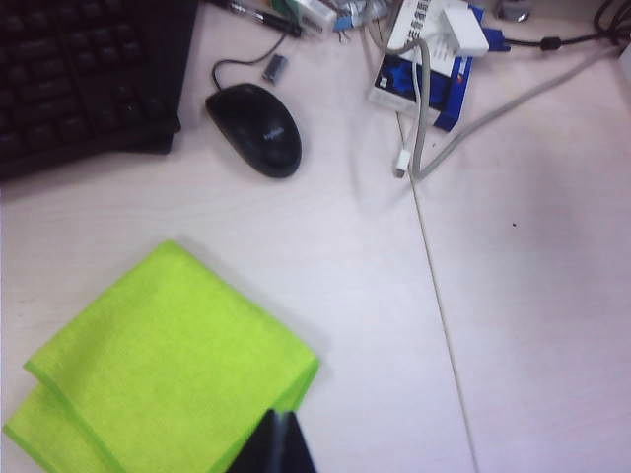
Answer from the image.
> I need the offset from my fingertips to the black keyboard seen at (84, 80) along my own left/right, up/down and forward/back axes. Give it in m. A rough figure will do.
left 0.19; up 0.01; forward 0.32
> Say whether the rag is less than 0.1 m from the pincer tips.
no
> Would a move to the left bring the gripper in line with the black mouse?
yes
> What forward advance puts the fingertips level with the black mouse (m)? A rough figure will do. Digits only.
0.33
